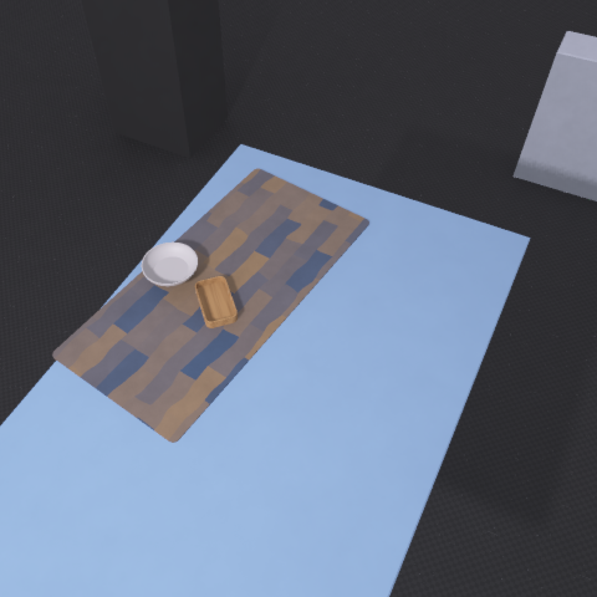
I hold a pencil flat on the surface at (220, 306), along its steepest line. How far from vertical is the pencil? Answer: 90°.
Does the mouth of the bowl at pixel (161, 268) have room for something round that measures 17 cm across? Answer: No.
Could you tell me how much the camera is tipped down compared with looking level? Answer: 52°.
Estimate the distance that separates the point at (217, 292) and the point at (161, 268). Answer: 11 cm.
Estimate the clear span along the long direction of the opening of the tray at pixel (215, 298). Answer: 8 cm.
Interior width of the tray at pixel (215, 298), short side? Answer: 5 cm.
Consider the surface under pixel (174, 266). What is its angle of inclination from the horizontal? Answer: 0°.
